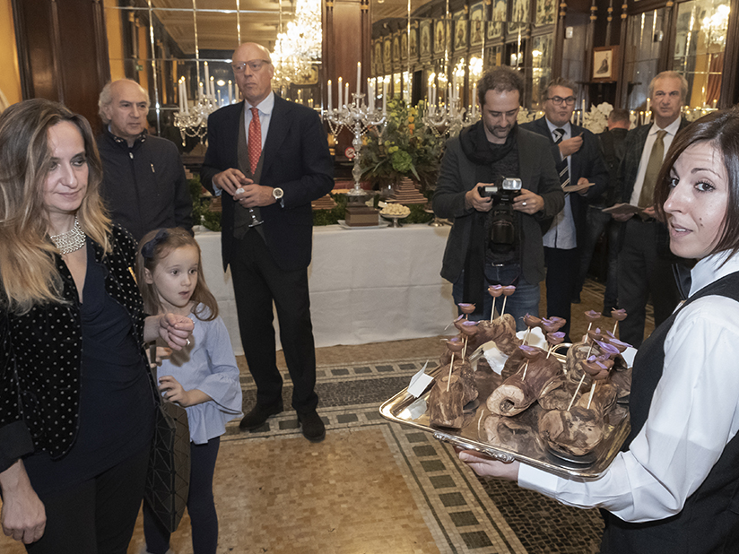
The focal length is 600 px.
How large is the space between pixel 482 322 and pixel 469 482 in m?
1.28

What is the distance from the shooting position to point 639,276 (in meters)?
3.33

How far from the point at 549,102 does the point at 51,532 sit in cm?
356

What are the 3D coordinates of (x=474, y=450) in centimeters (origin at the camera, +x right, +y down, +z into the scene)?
(22, 35, 122)

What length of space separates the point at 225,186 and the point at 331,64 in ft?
15.1

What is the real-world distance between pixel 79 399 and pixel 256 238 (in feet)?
5.63

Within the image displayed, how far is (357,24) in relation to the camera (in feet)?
22.7

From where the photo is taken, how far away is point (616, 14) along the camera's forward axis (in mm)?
7218

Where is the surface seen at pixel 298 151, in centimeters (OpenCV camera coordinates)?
(-35, -63, 300)

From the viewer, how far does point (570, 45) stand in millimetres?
7417

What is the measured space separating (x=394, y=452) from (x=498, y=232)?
123 centimetres

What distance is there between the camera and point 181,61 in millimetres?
6842

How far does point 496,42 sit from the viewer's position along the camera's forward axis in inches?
301

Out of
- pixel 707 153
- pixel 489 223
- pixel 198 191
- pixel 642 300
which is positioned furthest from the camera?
pixel 198 191

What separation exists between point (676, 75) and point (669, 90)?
162 mm

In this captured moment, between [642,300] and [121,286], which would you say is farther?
[642,300]

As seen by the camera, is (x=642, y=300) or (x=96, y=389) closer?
(x=96, y=389)

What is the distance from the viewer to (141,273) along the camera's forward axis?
6.29 ft

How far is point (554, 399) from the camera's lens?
1.32m

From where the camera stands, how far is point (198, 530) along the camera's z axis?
1968 mm

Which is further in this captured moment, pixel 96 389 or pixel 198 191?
pixel 198 191

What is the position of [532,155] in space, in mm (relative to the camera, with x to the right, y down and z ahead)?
(761, -567, 2773)

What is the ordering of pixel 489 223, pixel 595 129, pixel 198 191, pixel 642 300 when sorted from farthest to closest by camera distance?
pixel 595 129 > pixel 198 191 > pixel 642 300 > pixel 489 223
